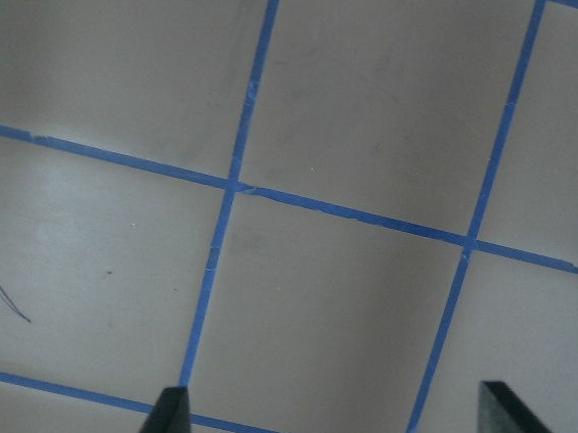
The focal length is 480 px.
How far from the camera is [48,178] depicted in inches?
17.72

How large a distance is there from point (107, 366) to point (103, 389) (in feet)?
0.08

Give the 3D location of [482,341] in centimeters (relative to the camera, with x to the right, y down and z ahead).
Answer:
(19.5, 12.6, 47.5)

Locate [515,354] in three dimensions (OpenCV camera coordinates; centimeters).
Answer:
(22.9, 14.1, 47.7)

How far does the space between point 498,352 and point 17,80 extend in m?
0.53

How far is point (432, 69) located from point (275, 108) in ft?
0.49

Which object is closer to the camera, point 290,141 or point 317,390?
point 290,141

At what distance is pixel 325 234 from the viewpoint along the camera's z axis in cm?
45.9

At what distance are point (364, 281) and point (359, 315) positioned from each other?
0.114 feet

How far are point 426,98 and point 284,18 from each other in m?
0.15

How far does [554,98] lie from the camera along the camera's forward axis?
0.45 m

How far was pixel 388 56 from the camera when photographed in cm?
44.0

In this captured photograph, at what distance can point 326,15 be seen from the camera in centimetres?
43.5

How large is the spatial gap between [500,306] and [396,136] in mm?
200

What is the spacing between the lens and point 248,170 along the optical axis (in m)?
0.45

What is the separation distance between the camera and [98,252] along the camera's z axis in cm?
45.9

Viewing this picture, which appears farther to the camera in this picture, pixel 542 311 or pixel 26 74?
pixel 542 311

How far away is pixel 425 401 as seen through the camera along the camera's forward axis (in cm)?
48.2

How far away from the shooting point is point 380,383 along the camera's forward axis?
47.9cm

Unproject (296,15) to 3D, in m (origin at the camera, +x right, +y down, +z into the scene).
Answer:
(0.007, -0.182, 0.434)
